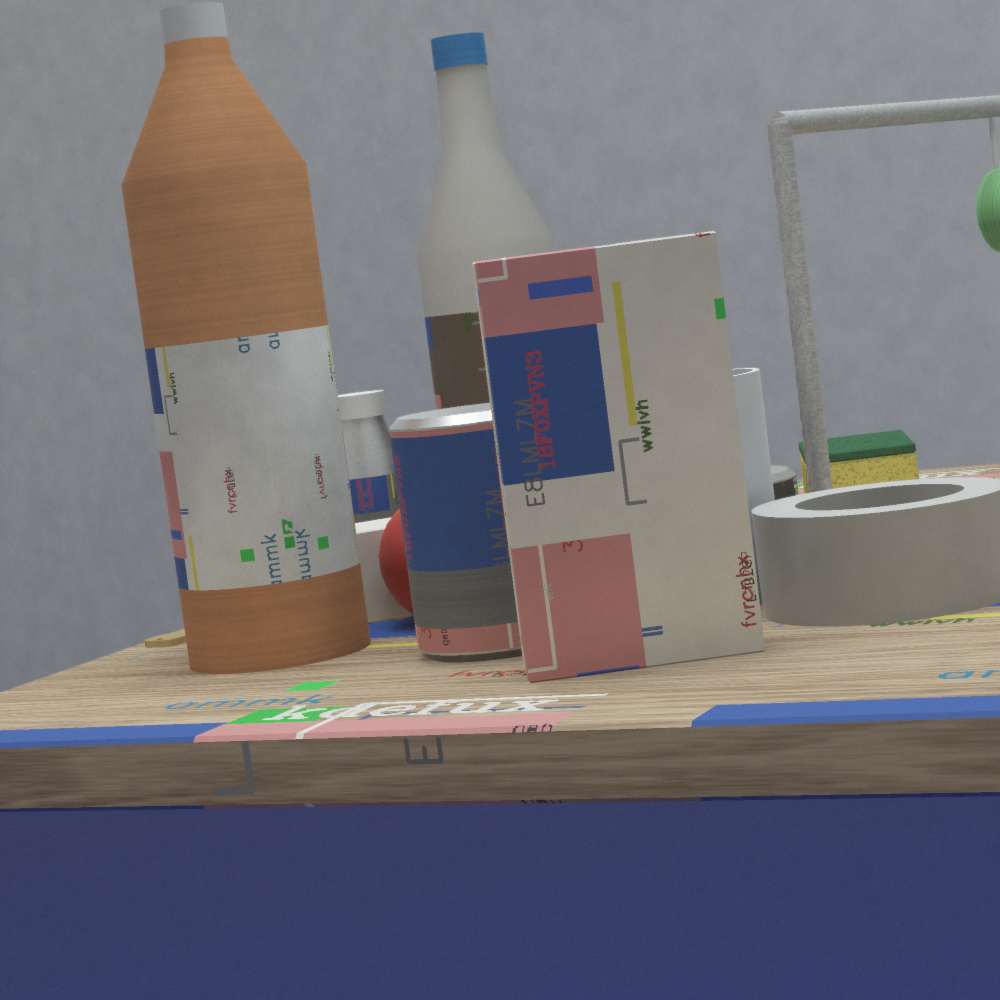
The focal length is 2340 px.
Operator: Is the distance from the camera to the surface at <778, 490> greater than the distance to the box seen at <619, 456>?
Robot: yep
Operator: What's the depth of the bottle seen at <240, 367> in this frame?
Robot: 107.5 cm
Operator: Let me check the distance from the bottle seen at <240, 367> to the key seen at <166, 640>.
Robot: 19.5 cm
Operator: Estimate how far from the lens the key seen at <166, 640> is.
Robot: 120.8 cm
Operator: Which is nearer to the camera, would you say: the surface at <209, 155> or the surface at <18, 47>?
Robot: the surface at <209, 155>
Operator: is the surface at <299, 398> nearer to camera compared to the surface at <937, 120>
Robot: yep
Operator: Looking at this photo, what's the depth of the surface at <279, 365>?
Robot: 108.1 cm
